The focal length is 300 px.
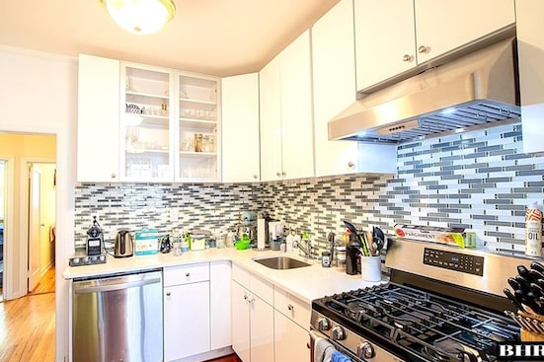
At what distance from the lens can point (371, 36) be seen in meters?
1.50

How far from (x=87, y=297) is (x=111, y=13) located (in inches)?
70.2

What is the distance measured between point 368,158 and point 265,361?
146cm

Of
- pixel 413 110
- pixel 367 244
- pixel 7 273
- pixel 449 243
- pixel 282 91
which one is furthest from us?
pixel 7 273

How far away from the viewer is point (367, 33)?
4.99 ft

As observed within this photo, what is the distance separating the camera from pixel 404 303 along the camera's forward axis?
1.37 m

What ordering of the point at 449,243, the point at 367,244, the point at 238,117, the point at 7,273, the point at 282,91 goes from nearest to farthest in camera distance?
1. the point at 449,243
2. the point at 367,244
3. the point at 282,91
4. the point at 238,117
5. the point at 7,273

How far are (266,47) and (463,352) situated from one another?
228cm

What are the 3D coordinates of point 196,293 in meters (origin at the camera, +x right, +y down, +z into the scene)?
(-0.60, 0.90, 2.39)

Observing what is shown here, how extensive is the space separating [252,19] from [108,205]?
197 cm

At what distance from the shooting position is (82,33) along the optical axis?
7.05 feet

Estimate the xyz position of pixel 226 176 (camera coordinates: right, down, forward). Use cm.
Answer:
(-42, -4, 274)

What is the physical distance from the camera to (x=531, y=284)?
94cm

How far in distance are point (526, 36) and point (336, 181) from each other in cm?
141

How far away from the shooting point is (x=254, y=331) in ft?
6.87

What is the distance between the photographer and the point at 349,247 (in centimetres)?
187

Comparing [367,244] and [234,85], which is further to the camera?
[234,85]

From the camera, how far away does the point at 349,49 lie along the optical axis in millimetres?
1646

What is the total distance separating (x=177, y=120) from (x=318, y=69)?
4.55 feet

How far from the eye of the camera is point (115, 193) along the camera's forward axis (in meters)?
2.68

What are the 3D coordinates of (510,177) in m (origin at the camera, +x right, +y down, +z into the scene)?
(0.99, -0.02, 1.25)

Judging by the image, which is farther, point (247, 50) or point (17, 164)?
point (17, 164)

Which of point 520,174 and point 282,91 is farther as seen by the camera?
point 282,91
